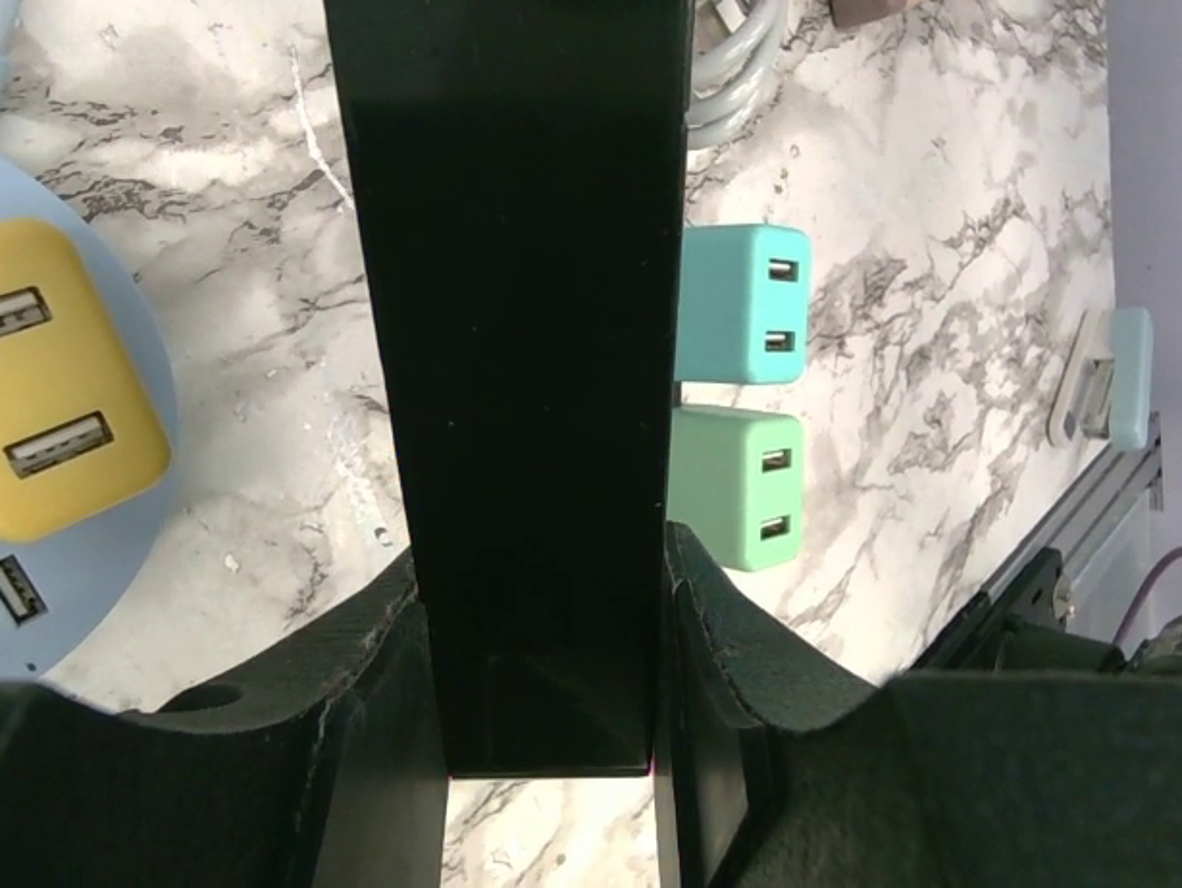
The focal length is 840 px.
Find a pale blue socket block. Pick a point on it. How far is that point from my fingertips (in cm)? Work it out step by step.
Where the fingertips would meet: at (560, 541), depth: about 14.9 cm
Pale blue socket block: at (747, 262), depth: about 20.4 cm
Forward = object depth - fingertip depth = 20.4 - 14.9 = 5.5 cm
Right of the fingertips: about 4.3 cm
Down from the fingertips: about -6.1 cm
Distance = sqrt(forward^2 + right^2 + down^2) = sqrt(5.5^2 + 4.3^2 + (-6.1)^2) = 9.3 cm
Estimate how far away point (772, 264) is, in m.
0.21
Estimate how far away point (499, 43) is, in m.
0.07
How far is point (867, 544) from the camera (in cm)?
40.2
